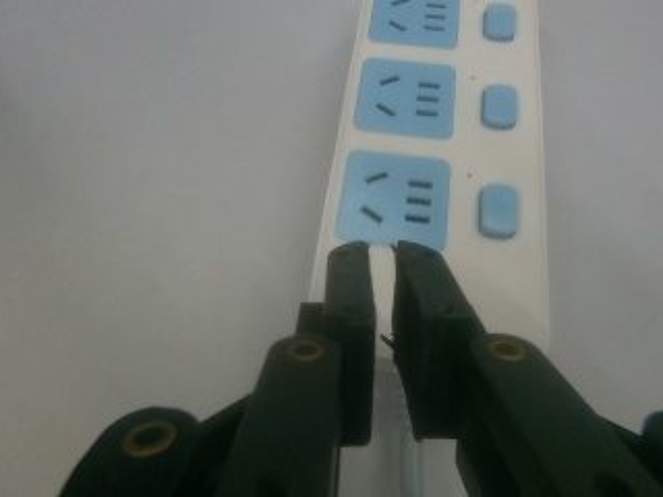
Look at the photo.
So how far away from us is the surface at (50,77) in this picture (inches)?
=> 8 in.
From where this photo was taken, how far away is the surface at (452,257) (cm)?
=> 14 cm from the camera.
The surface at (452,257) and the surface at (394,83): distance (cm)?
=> Roughly 7 cm.
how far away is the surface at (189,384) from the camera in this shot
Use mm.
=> 154 mm from the camera.
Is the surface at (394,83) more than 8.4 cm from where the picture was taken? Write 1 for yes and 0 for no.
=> 1
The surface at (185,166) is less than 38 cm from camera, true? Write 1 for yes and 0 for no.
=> 1
